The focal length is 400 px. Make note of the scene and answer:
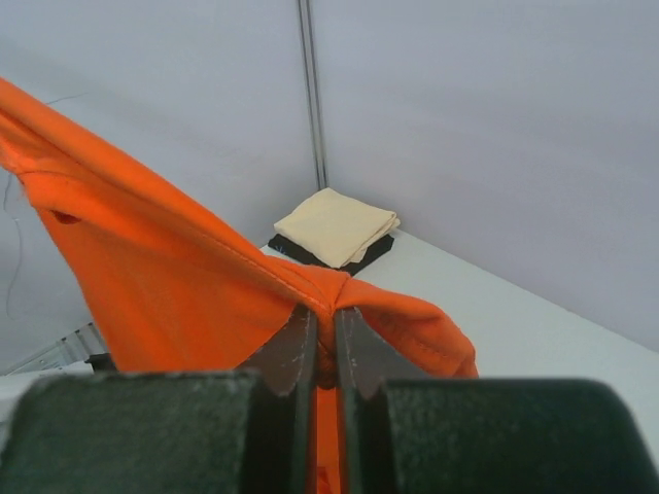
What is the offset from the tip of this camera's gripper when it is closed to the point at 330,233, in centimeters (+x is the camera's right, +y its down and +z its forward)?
(0.0, -6.3, 90.0)

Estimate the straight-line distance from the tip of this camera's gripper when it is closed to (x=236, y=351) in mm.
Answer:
56

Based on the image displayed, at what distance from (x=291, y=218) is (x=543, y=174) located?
0.630 meters

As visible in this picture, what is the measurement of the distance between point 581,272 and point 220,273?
0.850 meters

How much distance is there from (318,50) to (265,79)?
167 mm

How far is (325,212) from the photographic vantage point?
3.690 feet

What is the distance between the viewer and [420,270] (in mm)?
1007

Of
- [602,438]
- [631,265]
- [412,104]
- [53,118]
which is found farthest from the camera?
[412,104]

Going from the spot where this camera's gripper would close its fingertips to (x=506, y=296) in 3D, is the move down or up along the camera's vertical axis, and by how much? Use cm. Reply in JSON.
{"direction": "down", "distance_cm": 9.0}

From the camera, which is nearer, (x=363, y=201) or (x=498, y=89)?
(x=498, y=89)

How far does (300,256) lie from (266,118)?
0.371 m

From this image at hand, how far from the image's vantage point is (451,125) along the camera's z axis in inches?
33.58

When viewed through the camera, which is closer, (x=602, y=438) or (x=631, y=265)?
(x=602, y=438)

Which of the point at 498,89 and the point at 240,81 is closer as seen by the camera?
the point at 498,89

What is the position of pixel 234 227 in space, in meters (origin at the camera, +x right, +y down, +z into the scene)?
(-0.274, -0.065, 1.140)

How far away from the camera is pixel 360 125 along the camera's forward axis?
1053mm

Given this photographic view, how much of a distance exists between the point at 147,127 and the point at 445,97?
63.2 cm

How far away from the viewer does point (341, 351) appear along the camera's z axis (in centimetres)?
8.6

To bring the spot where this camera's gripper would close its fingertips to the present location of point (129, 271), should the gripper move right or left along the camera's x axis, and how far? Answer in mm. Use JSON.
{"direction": "left", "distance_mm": 83}

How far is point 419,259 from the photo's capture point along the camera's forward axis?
1039 mm

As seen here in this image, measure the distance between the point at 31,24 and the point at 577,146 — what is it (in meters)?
0.935

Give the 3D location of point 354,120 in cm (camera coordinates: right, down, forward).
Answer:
(6.4, -34.4, 106.0)

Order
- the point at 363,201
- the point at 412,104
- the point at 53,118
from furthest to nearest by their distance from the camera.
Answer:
the point at 363,201 > the point at 412,104 > the point at 53,118

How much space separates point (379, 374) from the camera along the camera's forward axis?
0.244 feet

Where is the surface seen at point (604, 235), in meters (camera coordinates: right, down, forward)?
(0.506, -0.028, 0.732)

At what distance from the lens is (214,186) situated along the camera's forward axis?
1036mm

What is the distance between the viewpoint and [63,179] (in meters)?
0.144
